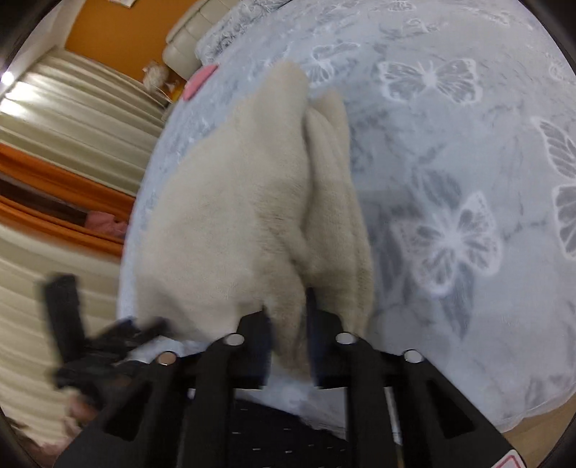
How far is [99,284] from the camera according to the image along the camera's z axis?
103.4 cm

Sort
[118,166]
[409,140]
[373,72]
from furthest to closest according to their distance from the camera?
[118,166]
[373,72]
[409,140]

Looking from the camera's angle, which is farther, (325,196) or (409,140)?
(409,140)

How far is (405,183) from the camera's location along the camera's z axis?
139 mm

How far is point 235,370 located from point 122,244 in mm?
1585

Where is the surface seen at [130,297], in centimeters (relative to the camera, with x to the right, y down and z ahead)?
(-45.6, 15.9, 51.0)

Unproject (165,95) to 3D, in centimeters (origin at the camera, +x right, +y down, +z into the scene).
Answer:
(-138.3, -163.8, 181.0)

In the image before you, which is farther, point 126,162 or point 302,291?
point 126,162

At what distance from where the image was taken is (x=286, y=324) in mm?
107

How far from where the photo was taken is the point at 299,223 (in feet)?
0.385

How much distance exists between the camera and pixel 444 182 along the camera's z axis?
120 millimetres

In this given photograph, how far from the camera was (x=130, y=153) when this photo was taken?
1.417m

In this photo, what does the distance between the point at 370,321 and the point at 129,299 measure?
654 mm

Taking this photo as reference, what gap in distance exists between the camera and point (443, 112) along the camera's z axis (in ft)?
0.417

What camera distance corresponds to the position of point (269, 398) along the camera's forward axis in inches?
5.93

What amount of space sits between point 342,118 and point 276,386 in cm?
22.8

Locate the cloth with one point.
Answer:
(223,215)

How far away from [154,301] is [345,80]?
31.0 cm
